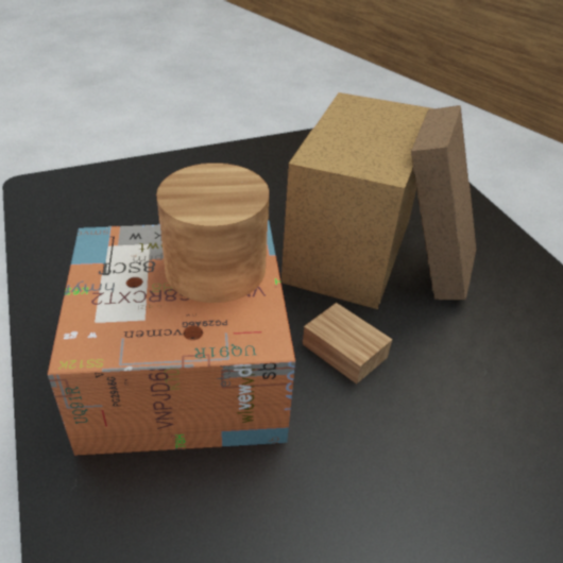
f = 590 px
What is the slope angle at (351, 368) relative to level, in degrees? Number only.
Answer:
89
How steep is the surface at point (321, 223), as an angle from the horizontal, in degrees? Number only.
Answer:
90
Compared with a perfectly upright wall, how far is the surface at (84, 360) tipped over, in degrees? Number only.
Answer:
90
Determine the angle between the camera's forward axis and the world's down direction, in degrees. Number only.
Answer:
48
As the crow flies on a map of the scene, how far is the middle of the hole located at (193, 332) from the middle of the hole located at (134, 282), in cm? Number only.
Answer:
4
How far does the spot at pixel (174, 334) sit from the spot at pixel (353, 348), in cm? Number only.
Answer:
10
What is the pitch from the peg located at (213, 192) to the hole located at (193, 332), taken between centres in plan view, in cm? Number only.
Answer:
4
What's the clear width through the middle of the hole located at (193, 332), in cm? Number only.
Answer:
1
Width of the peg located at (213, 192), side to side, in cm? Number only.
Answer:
5
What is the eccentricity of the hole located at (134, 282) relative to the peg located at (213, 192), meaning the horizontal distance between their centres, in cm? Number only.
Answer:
4
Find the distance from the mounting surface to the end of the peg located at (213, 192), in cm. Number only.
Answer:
4
